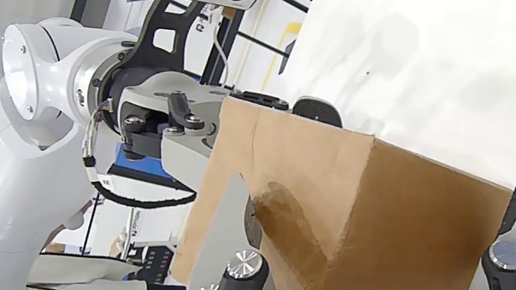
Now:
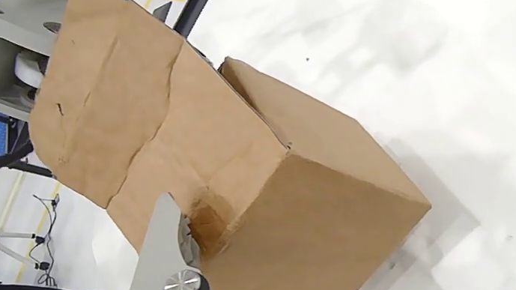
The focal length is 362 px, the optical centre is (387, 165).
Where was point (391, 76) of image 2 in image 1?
[436, 82]
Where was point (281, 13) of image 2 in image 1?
[349, 34]
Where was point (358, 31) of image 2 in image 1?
[408, 40]
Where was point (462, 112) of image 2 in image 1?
[502, 113]
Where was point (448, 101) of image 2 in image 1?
[488, 103]
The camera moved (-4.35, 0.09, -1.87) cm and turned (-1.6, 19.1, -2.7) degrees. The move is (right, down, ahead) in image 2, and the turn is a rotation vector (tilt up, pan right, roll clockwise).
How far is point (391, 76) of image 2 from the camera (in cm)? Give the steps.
Same point in image 1: (436, 82)
Lens distortion: small
Without the rotation = (436, 82) rotated by (1.6, -19.1, 2.7) degrees = (318, 70)
Parallax in x = 318 − 391 = -73 px
Pixels from centre = 318 − 387 = -69 px
Depth = (focal length × move right − pixels from centre × move ahead) ÷ parallax = (362 × (-4.35) − (-69) × (-1.87)) ÷ (-73) = (-1574.7 − 129.03) ÷ (-73) = -1703.73 ÷ (-73) = 23.3 cm
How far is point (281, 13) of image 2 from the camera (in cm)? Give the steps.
Same point in image 1: (349, 34)
Lens distortion: small
Without the rotation = (349, 34) rotated by (1.6, -19.1, 2.7) degrees = (224, 4)
Parallax in x = 224 − 281 = -57 px
Pixels from centre = 224 − 387 = -163 px
Depth = (focal length × move right − pixels from centre × move ahead) ÷ parallax = (362 × (-4.35) − (-163) × (-1.87)) ÷ (-57) = (-1574.7 − 304.81) ÷ (-57) = -1879.51 ÷ (-57) = 33.0 cm
